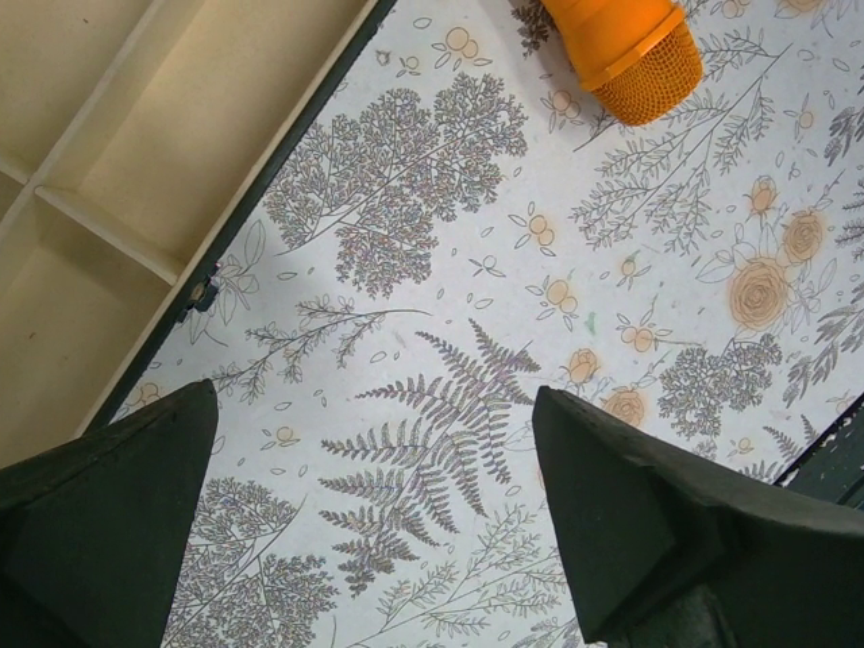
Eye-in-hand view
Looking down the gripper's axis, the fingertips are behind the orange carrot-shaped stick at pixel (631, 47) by 163 mm.
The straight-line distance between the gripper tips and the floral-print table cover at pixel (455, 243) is 153 mm.
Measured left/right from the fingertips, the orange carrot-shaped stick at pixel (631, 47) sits 106 mm to the right.
